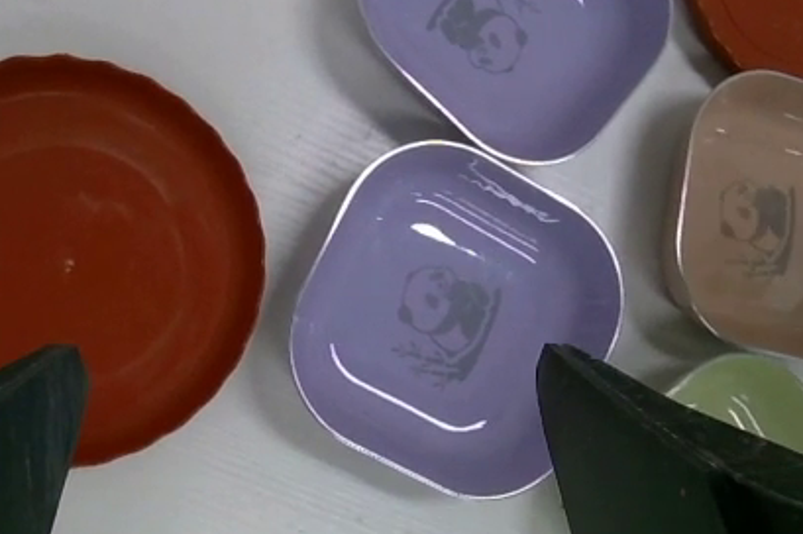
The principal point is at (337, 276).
- Assuming camera axes x forward, y left, z up, what's the position vector of the panda drawing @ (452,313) with respect to the gripper fingertips, in centimetres?
= 22.4, -6.2, -0.2
